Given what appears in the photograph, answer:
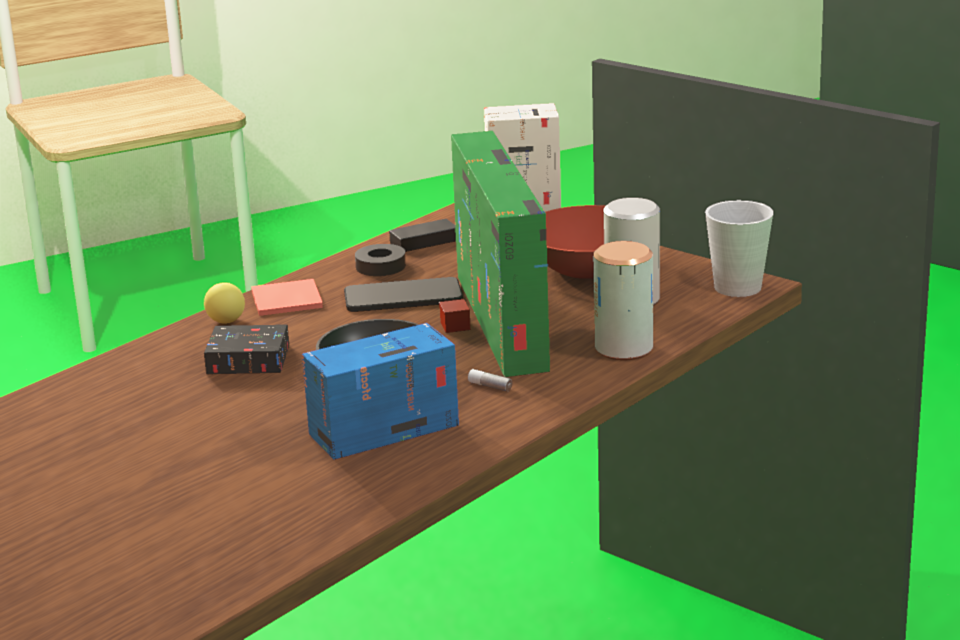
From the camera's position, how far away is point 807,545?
2.75 m

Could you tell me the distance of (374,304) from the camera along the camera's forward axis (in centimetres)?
218.7

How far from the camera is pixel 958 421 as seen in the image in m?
3.43

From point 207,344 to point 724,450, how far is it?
3.374ft

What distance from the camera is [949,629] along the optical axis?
2.80 m

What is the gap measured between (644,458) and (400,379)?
1.13 meters

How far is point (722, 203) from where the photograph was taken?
2.20 m

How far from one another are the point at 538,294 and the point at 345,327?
24.5 centimetres

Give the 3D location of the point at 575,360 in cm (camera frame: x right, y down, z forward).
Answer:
(10.8, 4.6, 203.7)

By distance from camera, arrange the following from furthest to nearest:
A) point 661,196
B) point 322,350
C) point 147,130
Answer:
point 147,130 → point 661,196 → point 322,350

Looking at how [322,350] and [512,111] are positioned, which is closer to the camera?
[322,350]

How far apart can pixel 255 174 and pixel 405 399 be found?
2.82 m

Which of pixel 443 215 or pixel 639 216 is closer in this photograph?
pixel 639 216

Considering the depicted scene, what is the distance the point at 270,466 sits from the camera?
183.5 cm

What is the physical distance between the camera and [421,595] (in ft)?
9.67

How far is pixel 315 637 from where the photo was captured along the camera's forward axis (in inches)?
112.16

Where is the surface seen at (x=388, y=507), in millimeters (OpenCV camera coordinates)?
(-89, 183, 1749)
